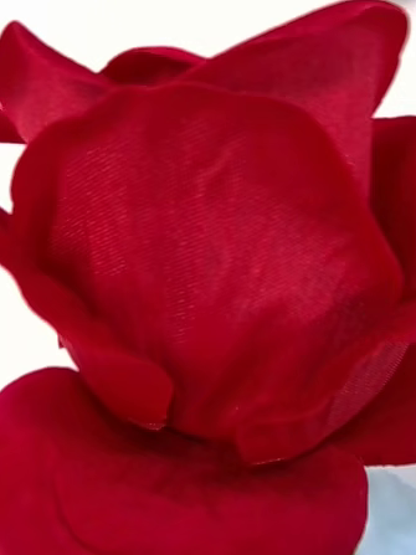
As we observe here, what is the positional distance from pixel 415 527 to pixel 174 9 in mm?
189

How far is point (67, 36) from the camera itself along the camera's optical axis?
0.570 feet

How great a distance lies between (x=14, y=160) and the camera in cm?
16.9

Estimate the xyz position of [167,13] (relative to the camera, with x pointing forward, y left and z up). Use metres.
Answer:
(0.173, 0.015, 0.094)

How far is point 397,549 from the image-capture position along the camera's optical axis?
0.14 meters

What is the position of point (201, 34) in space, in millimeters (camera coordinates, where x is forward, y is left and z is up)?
(171, 2, 86)

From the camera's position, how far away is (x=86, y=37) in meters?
0.17

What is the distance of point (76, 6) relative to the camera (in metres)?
0.17

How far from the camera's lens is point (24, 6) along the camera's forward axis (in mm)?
177

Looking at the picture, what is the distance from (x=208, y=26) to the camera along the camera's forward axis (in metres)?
0.17

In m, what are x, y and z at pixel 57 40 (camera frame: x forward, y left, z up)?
(0.174, 0.054, 0.085)

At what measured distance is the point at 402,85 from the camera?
16.3 cm

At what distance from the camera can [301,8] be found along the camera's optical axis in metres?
0.17
